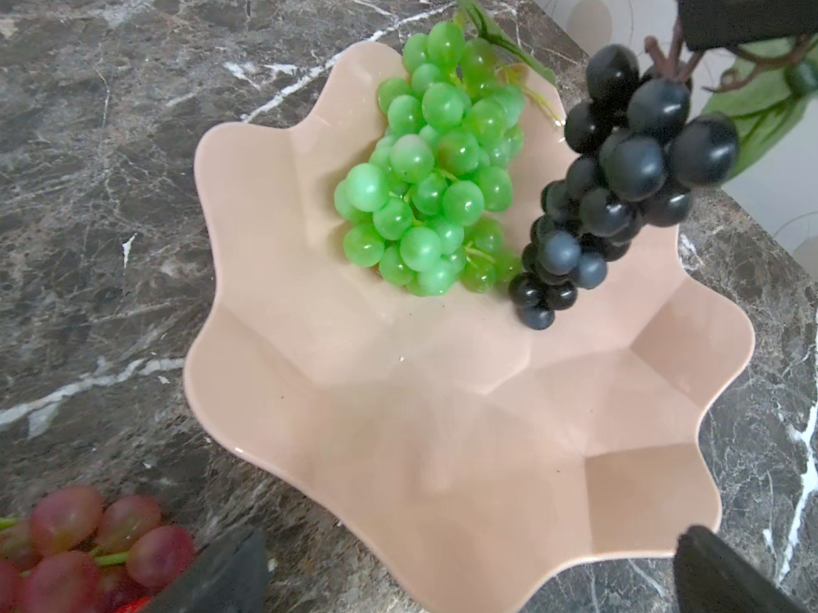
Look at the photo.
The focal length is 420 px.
how far left-right is the fruit bowl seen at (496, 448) relative to the hand
Tell me briefly. Should be 1.5 centimetres right.
If the hand keeps moving straight where it points, how far until the fingertips are level with the fruit bowl? Tell me briefly. Roughly 8.9 centimetres.
